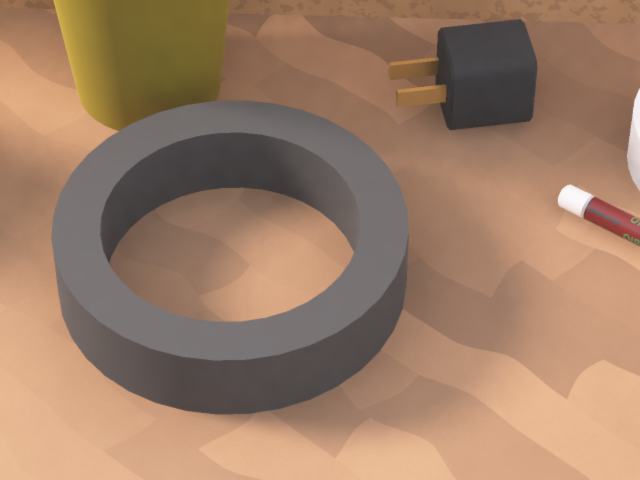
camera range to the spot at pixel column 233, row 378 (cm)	63.9
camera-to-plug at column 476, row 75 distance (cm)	71.0
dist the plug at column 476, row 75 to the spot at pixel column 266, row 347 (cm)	12.7
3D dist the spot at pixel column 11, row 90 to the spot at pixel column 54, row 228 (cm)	9.0
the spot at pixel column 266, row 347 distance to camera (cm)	63.7
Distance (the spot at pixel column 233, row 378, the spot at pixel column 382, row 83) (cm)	14.5
